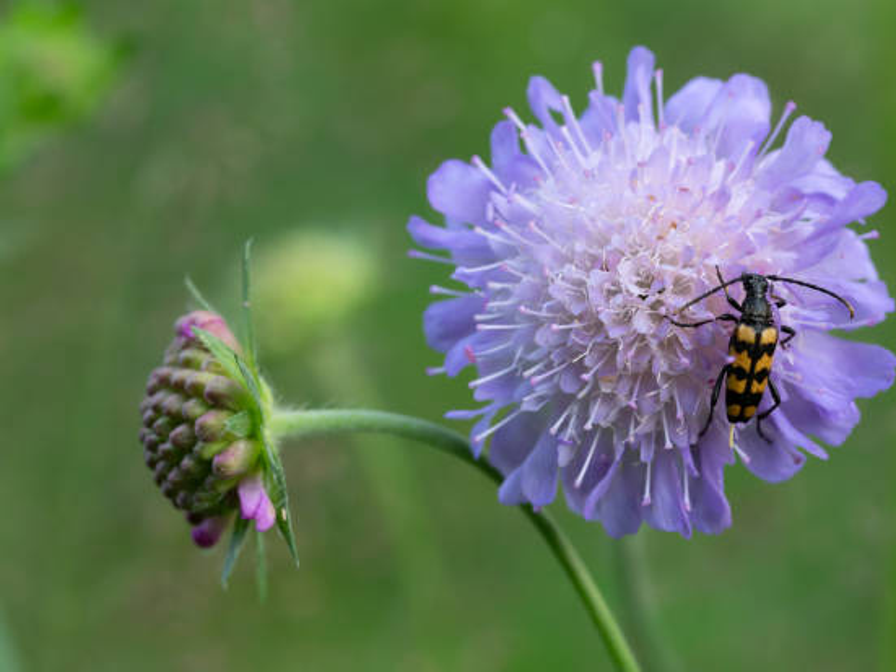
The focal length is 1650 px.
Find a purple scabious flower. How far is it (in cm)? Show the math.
Location: (628, 272)
Opposite edges: (521, 501), (765, 87)
Size in pixels = sqrt((765 - 521)**2 + (501 - 87)**2) = 481 px
True size ~ 3.9 cm
Distance from the camera = focal length * true size / size in pixels = 1650 * 3.9 / 481 = 13.4 cm
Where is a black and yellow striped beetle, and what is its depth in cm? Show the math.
Location: (750, 347)
Opposite edges: (730, 445), (763, 275)
Size in pixels = sqrt((763 - 730)**2 + (445 - 275)**2) = 173 px
True size ~ 1.3 cm
Distance from the camera = focal length * true size / size in pixels = 1650 * 1.3 / 173 = 12.4 cm
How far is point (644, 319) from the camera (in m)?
0.131
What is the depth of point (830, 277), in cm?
13.5
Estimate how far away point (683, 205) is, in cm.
13.3
